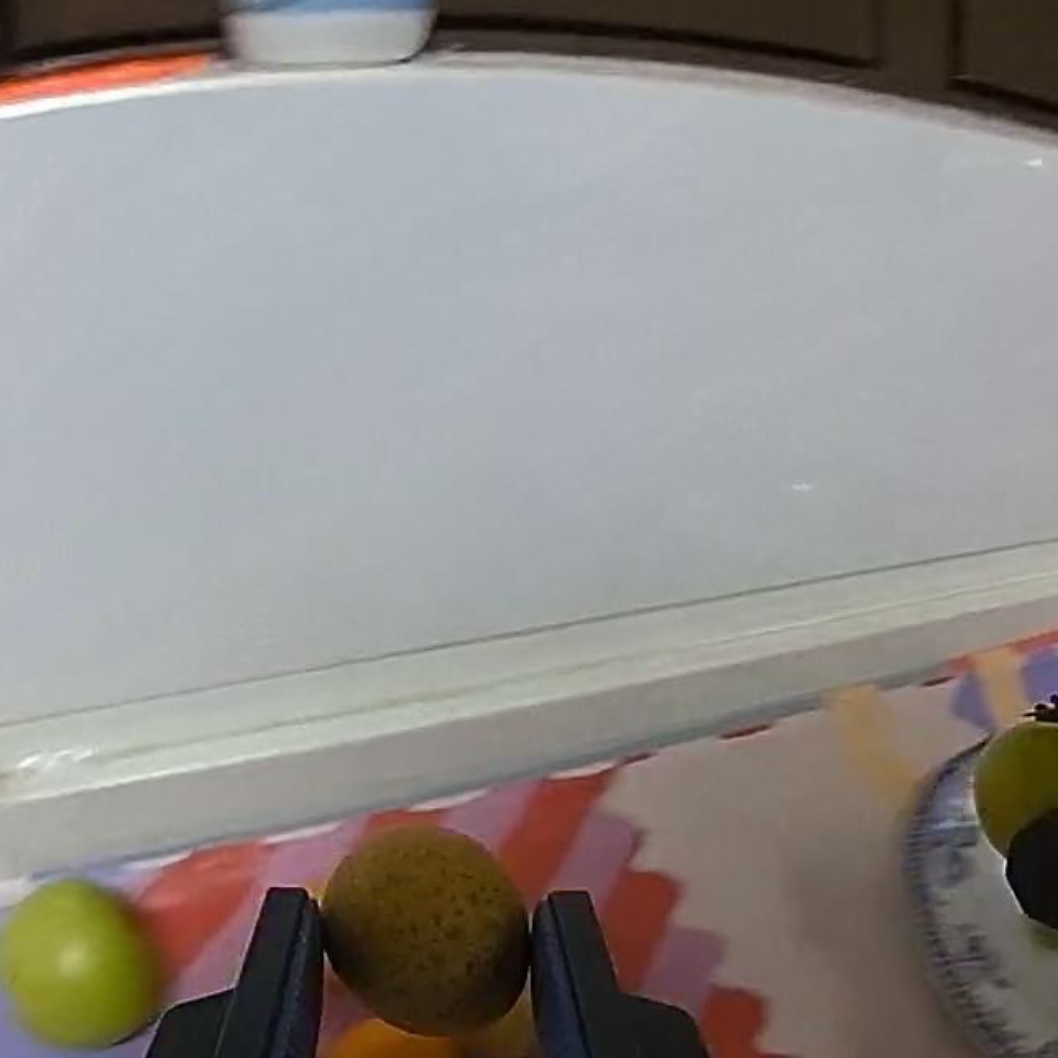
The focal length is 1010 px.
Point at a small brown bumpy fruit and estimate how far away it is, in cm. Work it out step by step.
Location: (423, 907)
Edge pixels: (425, 827), (425, 1034)
Span in the image = 1034 − 827 = 207 px
True span ≈ 2.4 cm
Depth = focal length × true span ÷ span in the image = 1010 × 2.4 ÷ 207 = 11.7 cm
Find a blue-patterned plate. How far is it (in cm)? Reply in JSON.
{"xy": [1034, 1002], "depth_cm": 25.5}
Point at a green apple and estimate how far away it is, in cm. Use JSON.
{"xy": [76, 966], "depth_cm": 24.7}
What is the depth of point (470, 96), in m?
0.241
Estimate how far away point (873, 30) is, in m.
0.321
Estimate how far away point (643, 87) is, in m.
0.252
